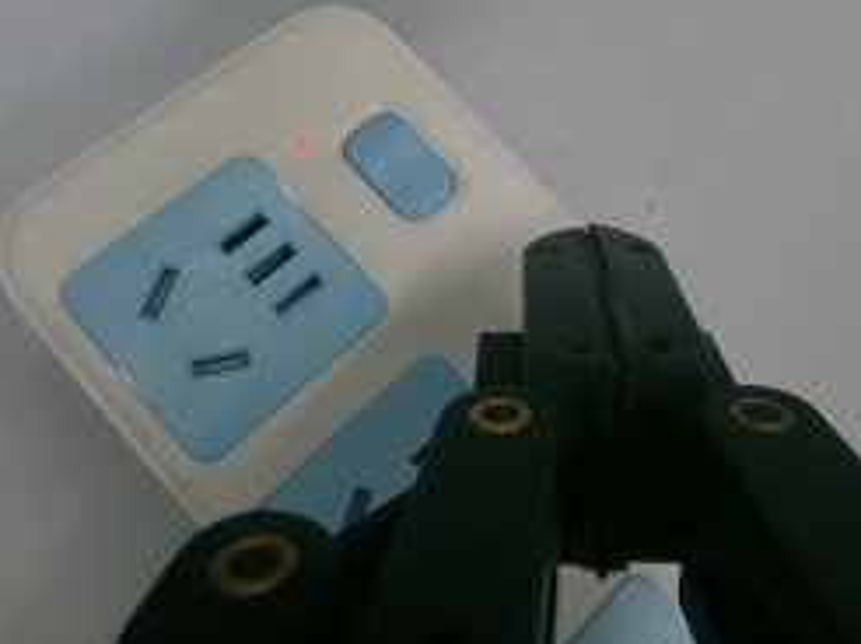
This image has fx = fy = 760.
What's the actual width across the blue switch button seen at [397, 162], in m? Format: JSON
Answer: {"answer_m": 0.011}
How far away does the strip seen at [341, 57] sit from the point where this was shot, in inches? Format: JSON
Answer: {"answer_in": 4.9}
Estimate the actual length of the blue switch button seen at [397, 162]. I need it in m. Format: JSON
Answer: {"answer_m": 0.018}
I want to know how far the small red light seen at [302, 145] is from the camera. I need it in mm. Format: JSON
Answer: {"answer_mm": 119}
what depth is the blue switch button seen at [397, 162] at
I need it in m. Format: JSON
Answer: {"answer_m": 0.121}
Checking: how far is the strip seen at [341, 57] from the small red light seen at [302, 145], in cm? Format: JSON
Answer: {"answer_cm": 1.7}
